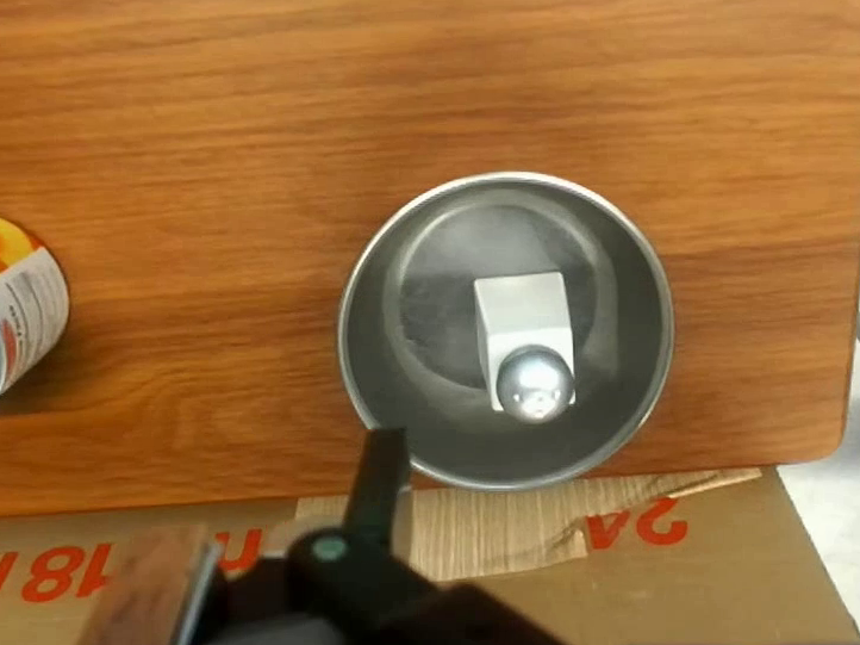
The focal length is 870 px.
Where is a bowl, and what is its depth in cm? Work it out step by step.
Position in the image: (628, 327)
Endpoints: (337, 331), (673, 331)
Span in pixels = 673 − 337 = 336 px
Actual span ≈ 11.8 cm
Distance from the camera = focal length × actual span / span in pixels = 870 × 11.8 / 336 = 30.6 cm
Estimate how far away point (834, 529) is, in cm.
126.7
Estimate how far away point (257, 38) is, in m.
0.312
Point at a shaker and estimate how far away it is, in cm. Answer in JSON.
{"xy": [523, 312], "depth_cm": 31.7}
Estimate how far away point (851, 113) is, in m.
0.332
